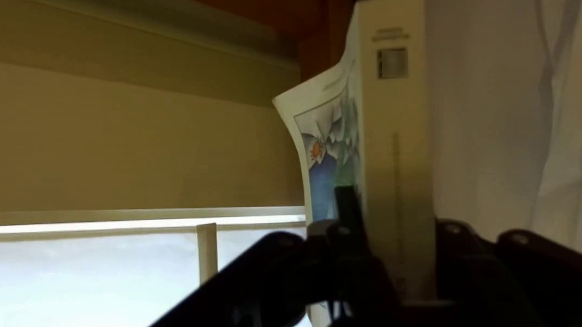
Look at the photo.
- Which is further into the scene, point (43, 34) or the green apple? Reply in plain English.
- I can't see the green apple here.
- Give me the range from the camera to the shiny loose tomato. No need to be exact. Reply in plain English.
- I can't tell, because I don't see any shiny loose tomato.
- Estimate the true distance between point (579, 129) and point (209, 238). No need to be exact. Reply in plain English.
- Best guess: 41 cm.
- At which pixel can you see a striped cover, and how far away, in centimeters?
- This photo doesn't show any striped cover.
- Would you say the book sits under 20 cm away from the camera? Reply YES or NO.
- YES.
